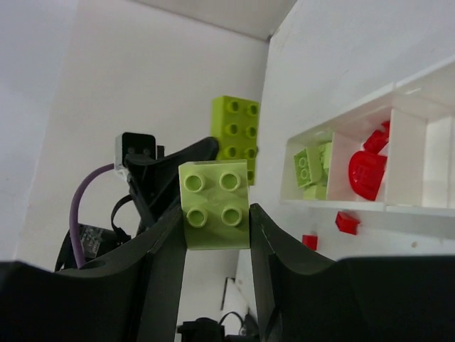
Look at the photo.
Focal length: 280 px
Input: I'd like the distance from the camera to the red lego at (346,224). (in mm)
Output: Maybe 310 millimetres.
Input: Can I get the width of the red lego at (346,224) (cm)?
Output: About 2.6 centimetres across.
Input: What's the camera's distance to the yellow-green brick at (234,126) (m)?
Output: It's 0.202 metres away.
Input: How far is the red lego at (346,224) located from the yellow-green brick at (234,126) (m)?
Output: 0.189 metres or so.
